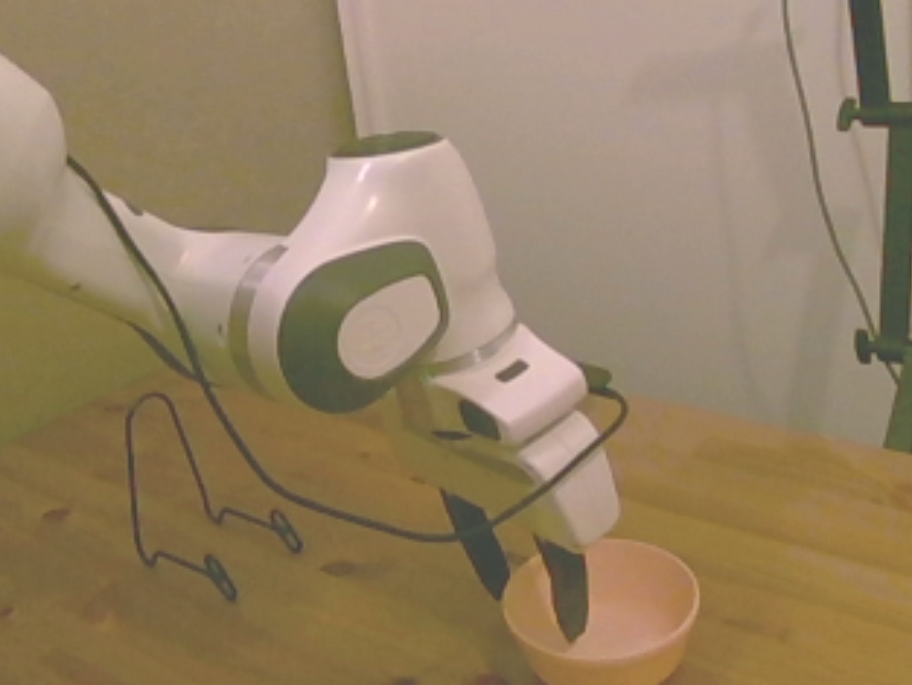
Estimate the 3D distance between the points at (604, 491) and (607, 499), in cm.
0.6
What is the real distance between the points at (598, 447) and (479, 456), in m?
0.089
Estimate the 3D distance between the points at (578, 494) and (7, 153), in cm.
36.9
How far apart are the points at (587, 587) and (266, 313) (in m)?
0.294
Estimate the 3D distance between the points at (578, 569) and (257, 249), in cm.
28.9
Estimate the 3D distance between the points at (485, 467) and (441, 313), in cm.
13.3
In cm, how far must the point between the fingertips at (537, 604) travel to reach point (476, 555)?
5.3
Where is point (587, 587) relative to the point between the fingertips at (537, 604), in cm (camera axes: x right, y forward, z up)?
2.7, -4.8, 2.9
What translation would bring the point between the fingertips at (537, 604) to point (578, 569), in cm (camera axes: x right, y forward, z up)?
2.1, -5.9, 4.3
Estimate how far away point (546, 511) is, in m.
0.673
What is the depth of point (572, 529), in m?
0.654
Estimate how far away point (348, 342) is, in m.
0.596
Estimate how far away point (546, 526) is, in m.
0.680
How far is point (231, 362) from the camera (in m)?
0.633
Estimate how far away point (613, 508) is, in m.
0.668
